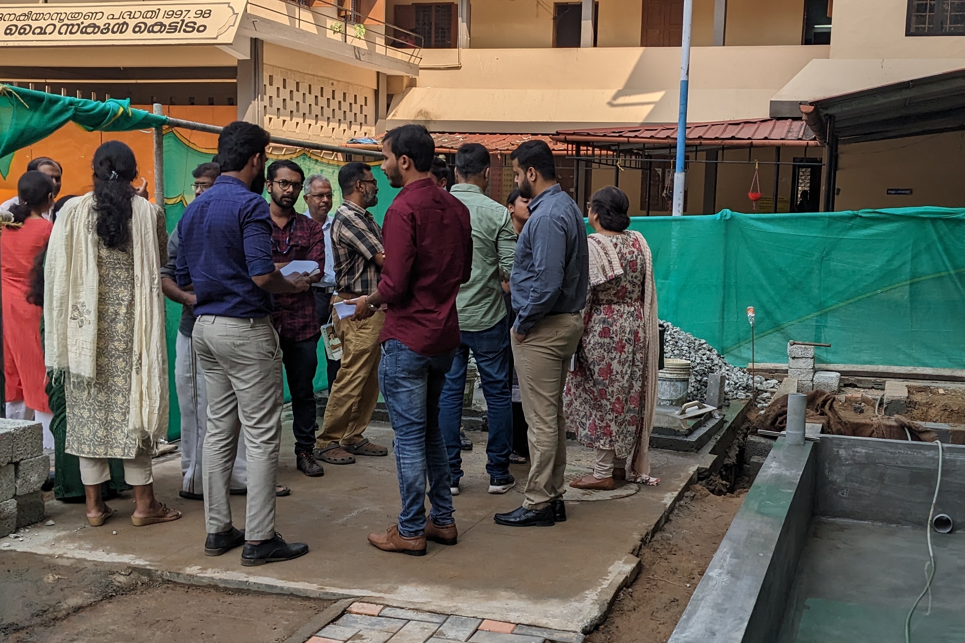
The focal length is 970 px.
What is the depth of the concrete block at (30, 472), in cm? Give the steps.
Edge pixels: (46, 452), (15, 496)
True span ≈ 26.0 cm
Span in pixels = √((46 - 15)² + (496 - 452)²) = 54 px
Distance = focal length · true span / span in pixels = 970 · 26.0 / 54 = 467.0 cm
